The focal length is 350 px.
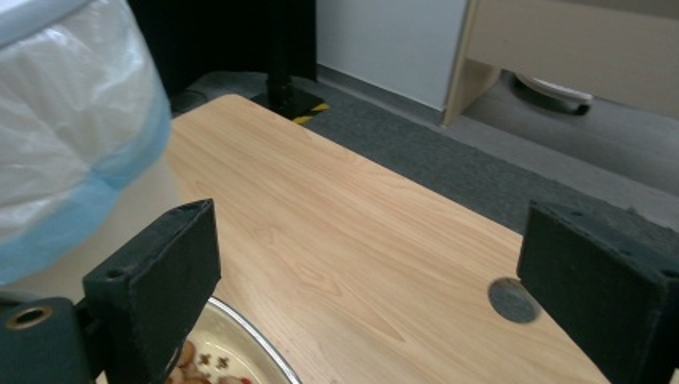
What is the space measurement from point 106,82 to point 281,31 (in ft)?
4.456

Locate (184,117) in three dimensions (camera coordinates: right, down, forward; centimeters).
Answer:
(-25.2, -12.2, 56.8)

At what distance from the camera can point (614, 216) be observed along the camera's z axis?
1.182 metres

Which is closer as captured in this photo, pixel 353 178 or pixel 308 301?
pixel 308 301

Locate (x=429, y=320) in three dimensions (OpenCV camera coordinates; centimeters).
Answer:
(8.5, 12.0, 32.2)

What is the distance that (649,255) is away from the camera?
6.5 centimetres

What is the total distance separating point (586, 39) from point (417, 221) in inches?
42.00

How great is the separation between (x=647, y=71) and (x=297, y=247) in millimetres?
1209

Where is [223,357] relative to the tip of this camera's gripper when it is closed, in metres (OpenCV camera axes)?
(-0.075, 0.090, 0.088)

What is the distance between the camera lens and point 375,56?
158.3 cm

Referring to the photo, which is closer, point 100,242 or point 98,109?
point 98,109

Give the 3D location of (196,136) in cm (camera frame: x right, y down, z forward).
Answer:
(-21.7, -8.4, 53.0)

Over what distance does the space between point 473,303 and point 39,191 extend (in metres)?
0.350

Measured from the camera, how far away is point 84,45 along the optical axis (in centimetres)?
21.8

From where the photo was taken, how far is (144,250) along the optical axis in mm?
68

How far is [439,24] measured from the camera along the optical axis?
1315 millimetres

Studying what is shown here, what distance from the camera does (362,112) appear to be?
164.8 centimetres

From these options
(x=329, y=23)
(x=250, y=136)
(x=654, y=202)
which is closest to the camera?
(x=250, y=136)

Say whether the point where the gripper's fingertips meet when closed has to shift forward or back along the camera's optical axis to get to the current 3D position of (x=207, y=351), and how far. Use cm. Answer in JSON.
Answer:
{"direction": "forward", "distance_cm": 9.1}

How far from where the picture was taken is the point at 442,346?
306mm

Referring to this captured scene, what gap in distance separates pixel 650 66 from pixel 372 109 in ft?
3.277

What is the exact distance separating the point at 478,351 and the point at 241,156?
0.376m

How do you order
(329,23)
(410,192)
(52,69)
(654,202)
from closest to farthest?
(52,69), (410,192), (654,202), (329,23)

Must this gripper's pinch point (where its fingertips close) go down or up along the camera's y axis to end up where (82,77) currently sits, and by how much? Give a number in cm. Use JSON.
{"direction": "up", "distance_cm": 7.7}

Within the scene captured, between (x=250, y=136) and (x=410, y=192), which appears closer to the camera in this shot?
(x=410, y=192)

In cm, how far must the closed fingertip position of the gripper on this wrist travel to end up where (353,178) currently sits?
35.0

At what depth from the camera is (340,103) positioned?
1710 millimetres
